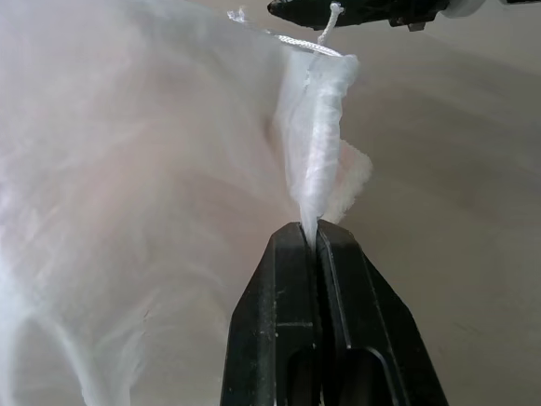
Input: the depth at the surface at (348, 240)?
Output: 7.8 centimeters
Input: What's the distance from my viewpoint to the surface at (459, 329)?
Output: 14.2 centimeters
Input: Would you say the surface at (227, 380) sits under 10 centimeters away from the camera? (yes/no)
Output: yes
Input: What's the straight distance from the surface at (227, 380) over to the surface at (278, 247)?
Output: 3.0 centimeters
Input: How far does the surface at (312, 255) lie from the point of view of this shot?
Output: 7.7 centimeters
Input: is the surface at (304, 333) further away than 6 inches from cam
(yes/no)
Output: no
